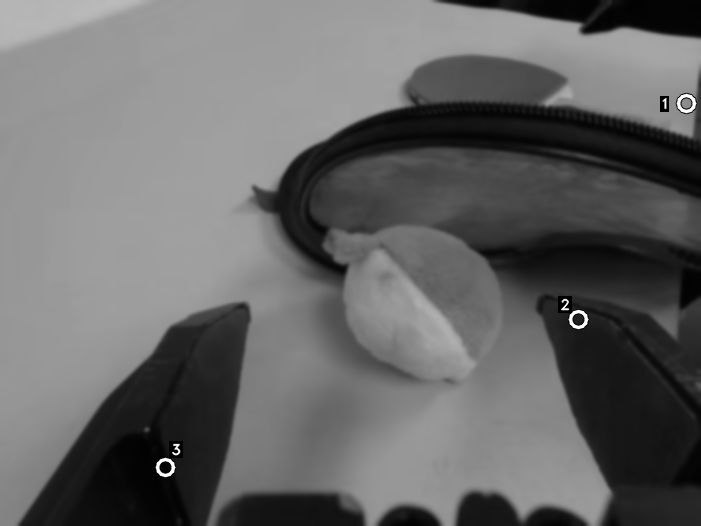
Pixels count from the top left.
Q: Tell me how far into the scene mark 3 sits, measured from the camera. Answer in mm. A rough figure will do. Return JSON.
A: {"result_mm": 61}
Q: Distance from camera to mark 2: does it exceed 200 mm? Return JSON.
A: {"result": false}
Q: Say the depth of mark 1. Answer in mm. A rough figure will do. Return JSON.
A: {"result_mm": 361}
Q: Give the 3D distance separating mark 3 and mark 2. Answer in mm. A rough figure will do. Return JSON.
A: {"result_mm": 80}
